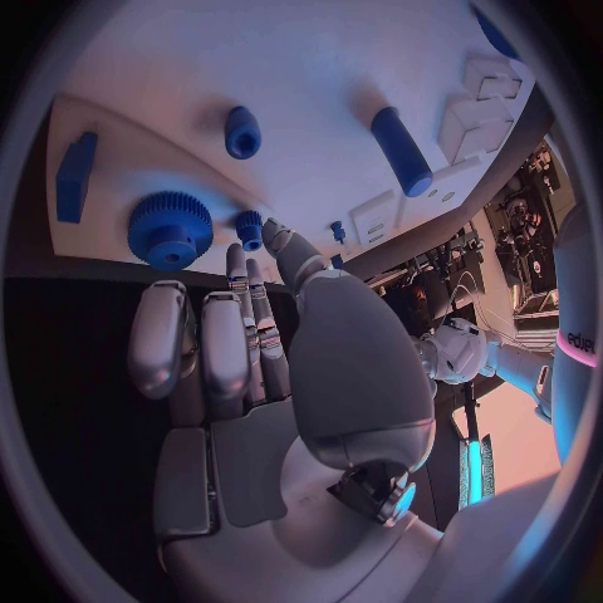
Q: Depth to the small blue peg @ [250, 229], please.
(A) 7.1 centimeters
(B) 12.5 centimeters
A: (B) 12.5 centimeters
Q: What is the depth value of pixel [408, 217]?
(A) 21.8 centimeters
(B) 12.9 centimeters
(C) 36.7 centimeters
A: (A) 21.8 centimeters
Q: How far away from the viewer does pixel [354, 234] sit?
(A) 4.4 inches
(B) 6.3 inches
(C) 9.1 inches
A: (C) 9.1 inches
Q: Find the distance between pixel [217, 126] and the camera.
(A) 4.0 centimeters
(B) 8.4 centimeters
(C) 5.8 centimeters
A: (C) 5.8 centimeters
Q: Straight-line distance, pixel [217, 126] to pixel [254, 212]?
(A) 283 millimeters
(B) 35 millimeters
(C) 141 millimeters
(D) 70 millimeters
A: (D) 70 millimeters
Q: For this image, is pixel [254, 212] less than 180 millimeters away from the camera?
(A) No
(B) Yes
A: (B) Yes
